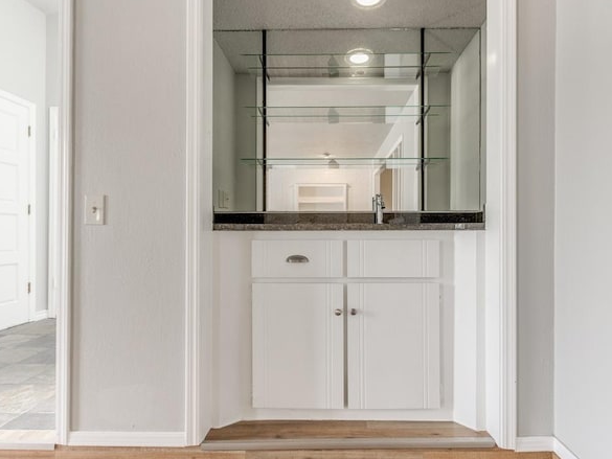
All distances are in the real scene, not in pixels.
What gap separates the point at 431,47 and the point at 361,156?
2.44ft

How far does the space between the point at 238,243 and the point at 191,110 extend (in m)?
0.57

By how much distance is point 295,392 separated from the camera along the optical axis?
1.70m

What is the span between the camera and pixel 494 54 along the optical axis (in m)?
1.53

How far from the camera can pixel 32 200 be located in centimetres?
364

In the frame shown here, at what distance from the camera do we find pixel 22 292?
352 centimetres

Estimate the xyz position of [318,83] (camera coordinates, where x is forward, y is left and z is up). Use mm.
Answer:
(2210, -72, 829)

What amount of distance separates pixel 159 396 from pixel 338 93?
1737 mm

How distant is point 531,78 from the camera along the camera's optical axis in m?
1.50

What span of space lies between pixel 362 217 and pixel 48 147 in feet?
11.3

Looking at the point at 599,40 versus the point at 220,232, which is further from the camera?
the point at 220,232

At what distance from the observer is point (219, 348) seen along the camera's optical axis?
1.66 meters

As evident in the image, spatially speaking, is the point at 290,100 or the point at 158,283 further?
the point at 290,100

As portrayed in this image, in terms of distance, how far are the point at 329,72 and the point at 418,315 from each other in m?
1.41

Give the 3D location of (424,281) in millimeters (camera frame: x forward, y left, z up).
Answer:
(1676, -508, -224)

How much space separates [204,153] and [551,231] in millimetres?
1399

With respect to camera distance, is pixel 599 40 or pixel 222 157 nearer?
pixel 599 40

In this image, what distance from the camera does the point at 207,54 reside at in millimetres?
1606

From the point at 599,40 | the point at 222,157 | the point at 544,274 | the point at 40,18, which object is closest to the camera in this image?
the point at 599,40

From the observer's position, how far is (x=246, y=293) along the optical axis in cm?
171

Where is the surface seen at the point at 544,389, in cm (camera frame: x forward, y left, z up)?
(151, -93, -62)

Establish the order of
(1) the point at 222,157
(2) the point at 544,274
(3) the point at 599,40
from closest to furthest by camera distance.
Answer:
1. (3) the point at 599,40
2. (2) the point at 544,274
3. (1) the point at 222,157

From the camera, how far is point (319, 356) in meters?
1.69
